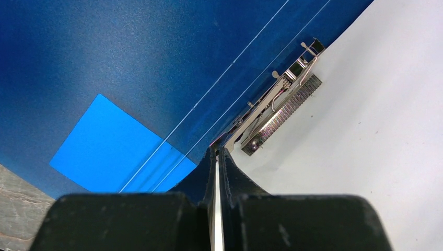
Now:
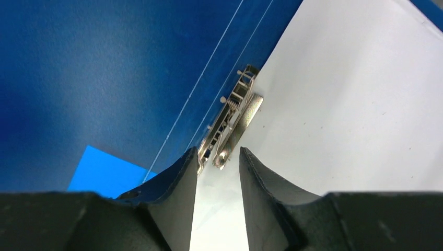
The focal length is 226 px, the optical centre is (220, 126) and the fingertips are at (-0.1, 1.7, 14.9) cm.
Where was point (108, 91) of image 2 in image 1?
[139, 32]
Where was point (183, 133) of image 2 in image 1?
[215, 103]
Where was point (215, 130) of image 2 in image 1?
[254, 108]
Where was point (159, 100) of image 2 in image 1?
[197, 56]
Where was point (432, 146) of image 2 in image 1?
out of view
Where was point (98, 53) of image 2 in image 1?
out of view
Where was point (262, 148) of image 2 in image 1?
[303, 142]
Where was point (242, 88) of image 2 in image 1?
[298, 65]
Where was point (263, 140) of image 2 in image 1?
[306, 133]
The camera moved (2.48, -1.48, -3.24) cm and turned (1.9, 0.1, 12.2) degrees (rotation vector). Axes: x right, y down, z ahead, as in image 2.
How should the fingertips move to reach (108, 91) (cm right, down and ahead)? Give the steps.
Same point in image 1: (139, 32)
Lens distortion: small
Without the rotation = (139, 32) rotated by (-1.9, -0.1, -12.2) degrees = (122, 60)
Shift in y = 60 - 91 = -31 px
Pixels from centre = 60 - 126 = -66 px
Depth = (focal length · move down - pixels from centre · move ahead) / shift = (226 · (-1.48) - (-66) · (-3.24)) / (-31) = (-334.48 - 213.84) / (-31) = -548.32 / (-31) = 17.7 cm
Right of the camera = (x - centre x) · depth / focal length = (108 - 220) · 17.7 / 226 = -8.8 cm
Down from the camera = (y - centre y) · depth / focal length = (91 - 126) · 17.7 / 226 = -2.7 cm
Offset = (right, down, depth) - fingertips = (-8.8, -2.7, 17.7) - (-0.1, 1.7, 14.9) = (-8.7, -4.4, 2.8) cm
Between the fingers? no
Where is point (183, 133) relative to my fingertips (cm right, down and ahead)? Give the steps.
Same point in image 1: (215, 103)
Lens distortion: small
Without the rotation = (215, 103) rotated by (-1.9, -0.1, -12.2) degrees = (211, 112)
Shift in x = 211 - 183 = 28 px
Pixels from centre = 211 - 220 = -9 px
Depth = (focal length · move right - pixels from centre · move ahead) / shift = (226 · 2.48 - (-9) · (-3.24)) / 28 = (560.48 - 29.16) / 28 = 531.32 / 28 = 19.0 cm
Right of the camera = (x - centre x) · depth / focal length = (183 - 220) · 19.0 / 226 = -3.1 cm
Down from the camera = (y - centre y) · depth / focal length = (133 - 126) · 19.0 / 226 = 0.6 cm
Offset = (right, down, depth) - fingertips = (-3.1, 0.6, 19.0) - (-0.1, 1.7, 14.9) = (-3.0, -1.1, 4.1) cm
Between the fingers? no
